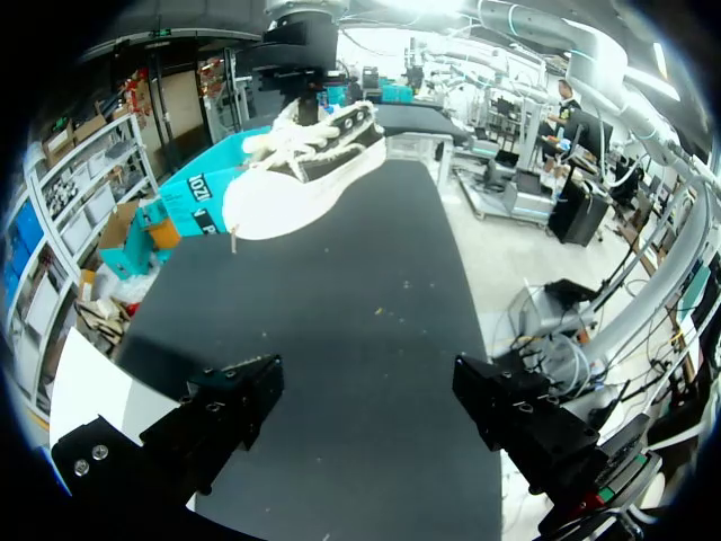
- I want to know how far point column 528, row 178 is from the camera. Report lengths in cm.
- 149.3 centimetres
- Determine whether the shoe at column 304, row 169 is positioned farther from the camera than point column 465, row 229.
- no
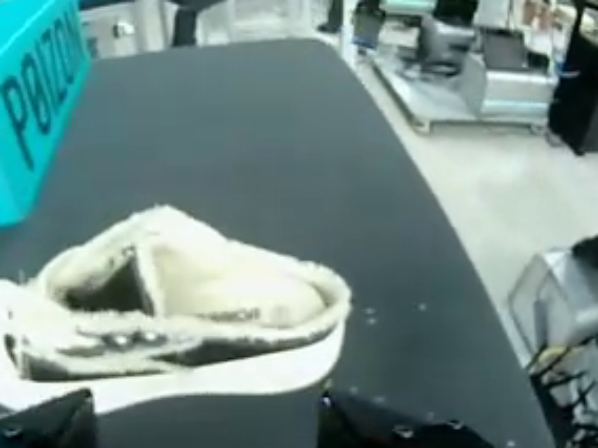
- I want to know how far point column 327, row 125 is from the camera. Report lengths in cm.
- 51.9 centimetres
- Determine whether point column 369, row 202 is positioned farther from the camera than point column 476, row 59.
- no
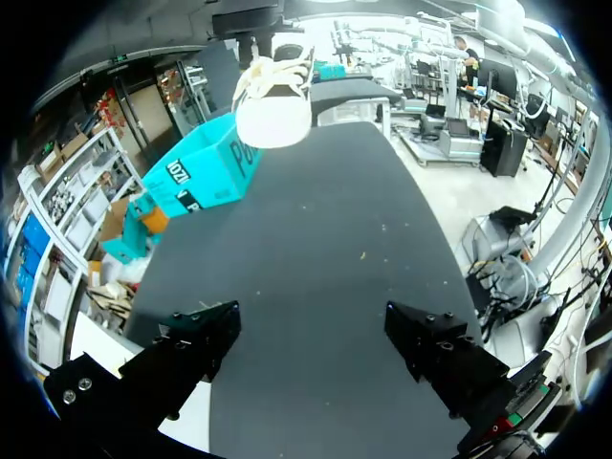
- I want to know how far the shoe at column 273, row 104 is from the camera. Report lengths in cm.
- 18.4 centimetres
- Determine whether the teal shoebox at column 200, row 172 is positioned farther from the camera than point column 255, row 128.
- yes
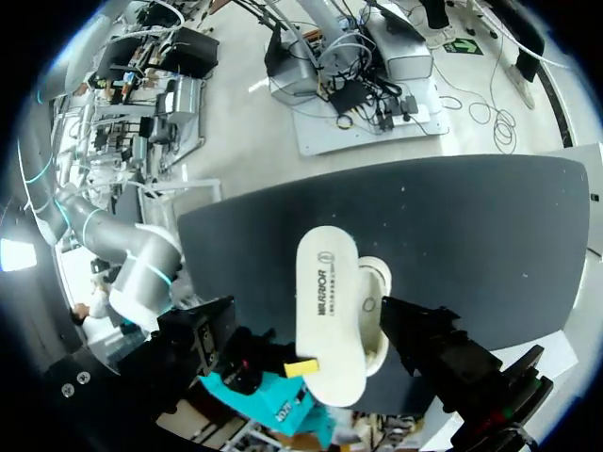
- I want to know how far point column 302, row 132 is from the camera. Report lengths in cm.
- 100.8 centimetres
- Determine whether the insole at column 330, row 321 is positioned farther from the camera than point column 262, row 270.
- no
